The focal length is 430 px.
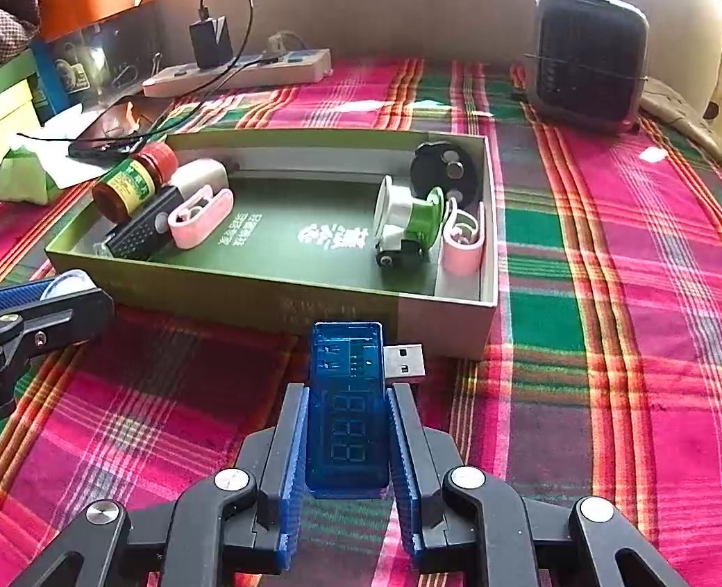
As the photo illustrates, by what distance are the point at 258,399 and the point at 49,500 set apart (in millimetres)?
110

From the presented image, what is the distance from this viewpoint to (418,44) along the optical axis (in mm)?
530

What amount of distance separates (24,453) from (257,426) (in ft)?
0.403

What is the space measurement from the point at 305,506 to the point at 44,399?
14.7cm

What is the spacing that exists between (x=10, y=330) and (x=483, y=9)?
0.610m

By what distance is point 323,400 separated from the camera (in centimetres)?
11.8

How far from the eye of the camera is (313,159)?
0.933 ft

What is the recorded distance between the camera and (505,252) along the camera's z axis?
0.749 feet

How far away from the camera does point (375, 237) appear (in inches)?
9.35

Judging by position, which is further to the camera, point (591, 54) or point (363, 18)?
point (363, 18)

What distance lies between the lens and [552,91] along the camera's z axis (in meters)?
0.340

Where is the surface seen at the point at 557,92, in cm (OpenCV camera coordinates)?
(18.6, -18.7, 33.8)

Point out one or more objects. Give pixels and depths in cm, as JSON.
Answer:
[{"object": "green box", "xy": [235, 303], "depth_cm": 18.5}, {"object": "blue USB meter", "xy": [348, 407], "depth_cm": 11.6}]

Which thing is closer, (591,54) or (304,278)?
(304,278)

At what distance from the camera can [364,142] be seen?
27.1 cm

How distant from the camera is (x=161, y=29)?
1.971ft

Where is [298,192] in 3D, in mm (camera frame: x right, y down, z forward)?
(-41, -67, 277)

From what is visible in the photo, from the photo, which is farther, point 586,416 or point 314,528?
point 586,416
